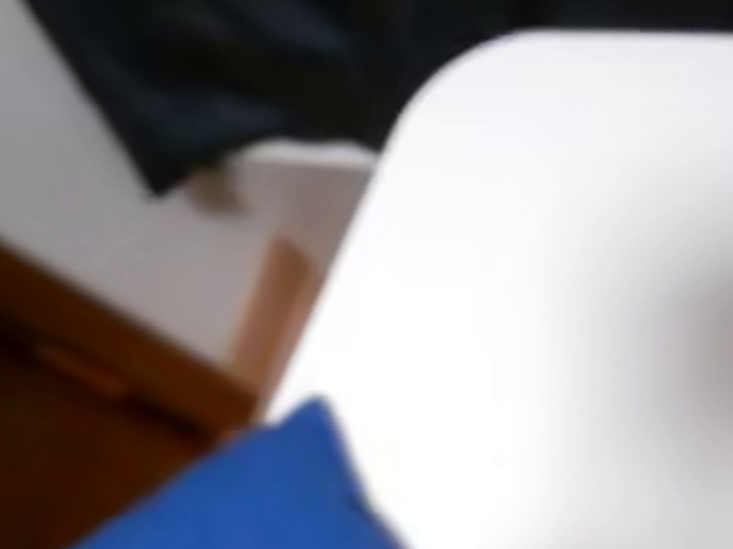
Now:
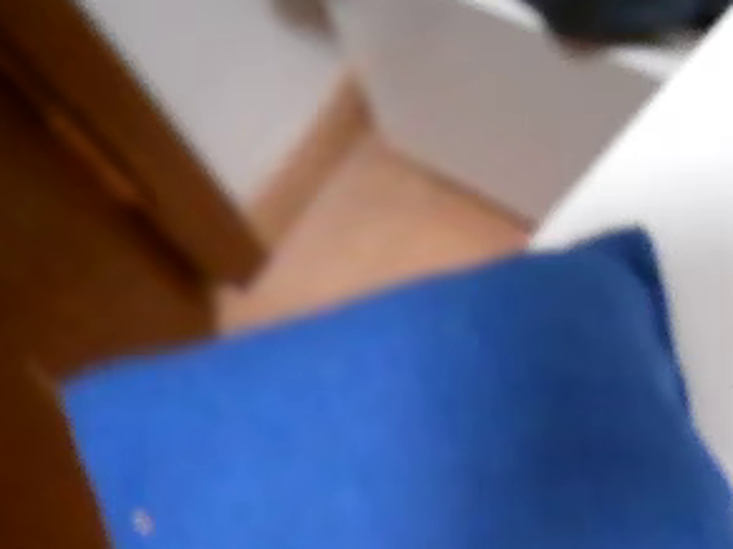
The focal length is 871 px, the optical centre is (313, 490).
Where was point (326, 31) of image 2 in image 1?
[242, 210]
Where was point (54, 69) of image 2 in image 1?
[34, 316]
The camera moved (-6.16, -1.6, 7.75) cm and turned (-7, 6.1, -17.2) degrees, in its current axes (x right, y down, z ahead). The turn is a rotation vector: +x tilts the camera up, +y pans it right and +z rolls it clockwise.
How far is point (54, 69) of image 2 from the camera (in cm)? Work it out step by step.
In image 1: (34, 316)
Lens distortion: small
Corrected for the turn = (34, 316) rotated by (7, -6.1, 17.2) degrees = (3, 98)
Disparity in x = 3 - 54 = -51 px
Pixels from centre = 3 - 313 = -310 px
Depth = (focal length * move right - pixels from centre * move ahead) / disparity = (871 * (-6.16) - (-310) * 7.75) / (-51) = (-5365.36 - (-2402.5)) / (-51) = -2962.86 / (-51) = 58.1 cm
